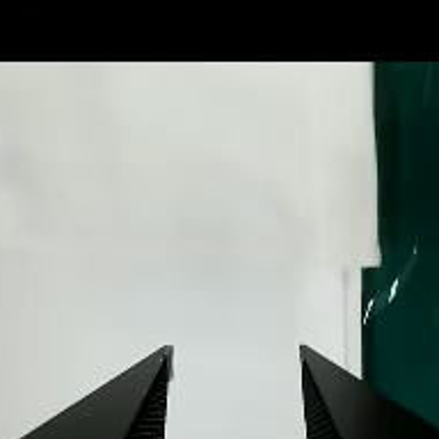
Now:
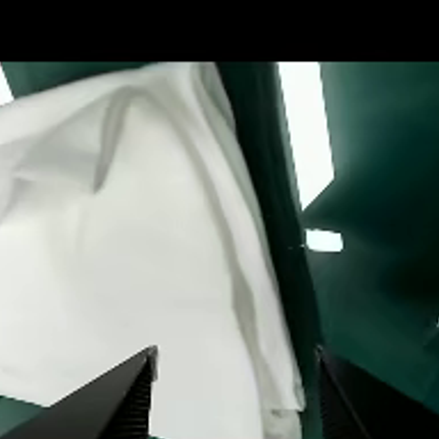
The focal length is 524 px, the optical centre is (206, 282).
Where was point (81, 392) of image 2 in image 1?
on the gripper
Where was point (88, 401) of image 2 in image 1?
on the gripper
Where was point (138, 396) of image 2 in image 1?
on the gripper
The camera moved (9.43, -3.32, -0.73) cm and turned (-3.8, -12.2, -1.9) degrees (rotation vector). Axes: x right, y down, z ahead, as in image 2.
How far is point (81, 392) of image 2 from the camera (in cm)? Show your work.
In image 1: it moves with the camera, so can't triangulate
Estimated depth ≈ 12.8 cm
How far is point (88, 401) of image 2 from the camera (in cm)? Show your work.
In image 1: it moves with the camera, so can't triangulate
Estimated depth ≈ 12.2 cm
